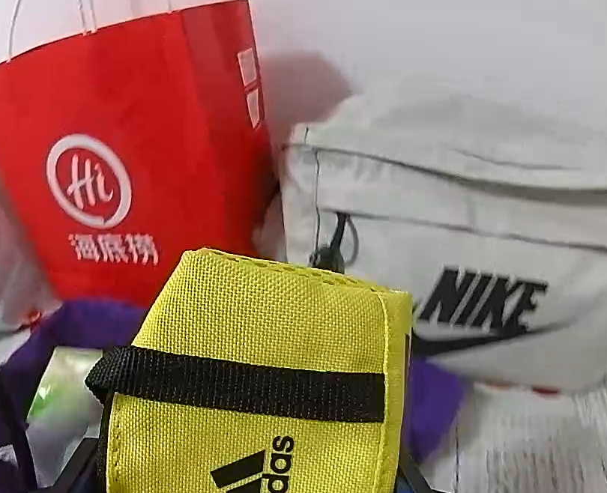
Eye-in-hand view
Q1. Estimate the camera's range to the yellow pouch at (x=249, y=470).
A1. Estimated at 87 millimetres.

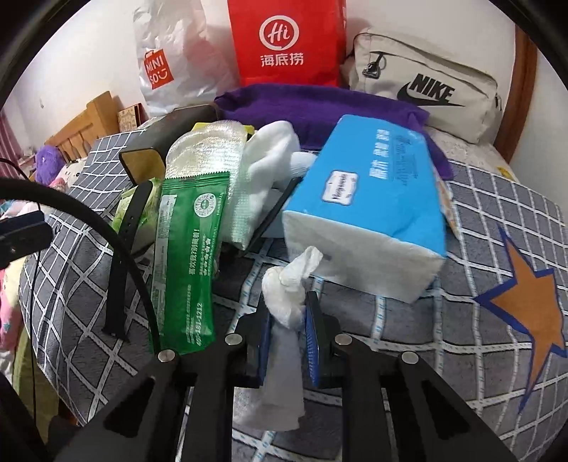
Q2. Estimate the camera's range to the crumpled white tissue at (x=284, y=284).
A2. Estimated at 109 millimetres.

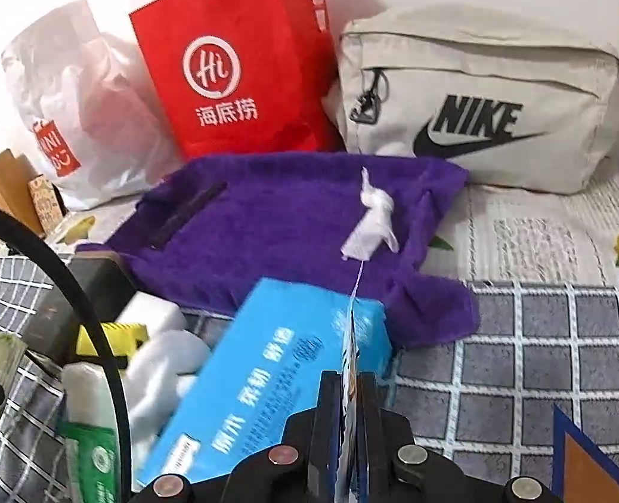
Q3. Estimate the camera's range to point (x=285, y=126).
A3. Estimated at 431 millimetres.

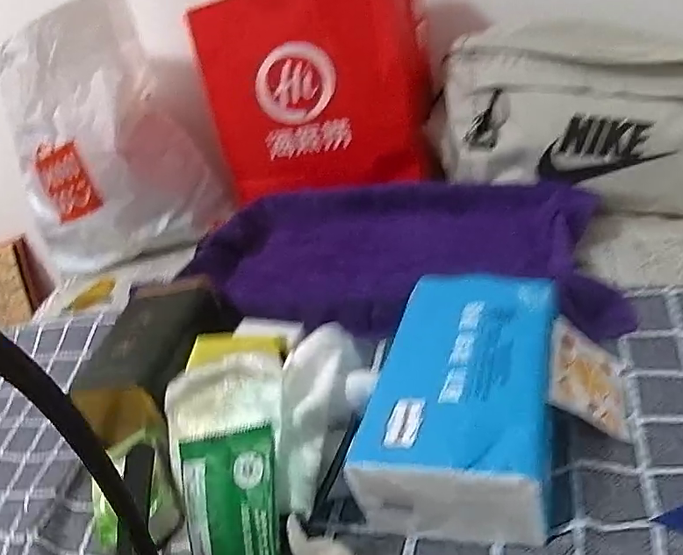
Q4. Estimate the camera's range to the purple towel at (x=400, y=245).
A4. Estimated at 504 millimetres.

